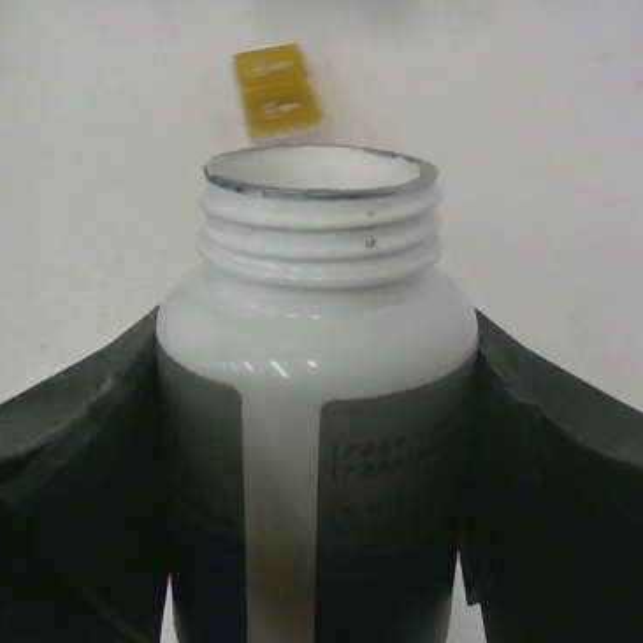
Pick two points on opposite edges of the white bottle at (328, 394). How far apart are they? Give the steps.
Physical size ~ 4.4 cm
Edge pixels: (164, 394), (468, 394)
Size in pixels = 468 - 164 = 304 px
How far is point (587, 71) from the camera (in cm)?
43.2
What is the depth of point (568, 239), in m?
0.377
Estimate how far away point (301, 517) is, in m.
0.092
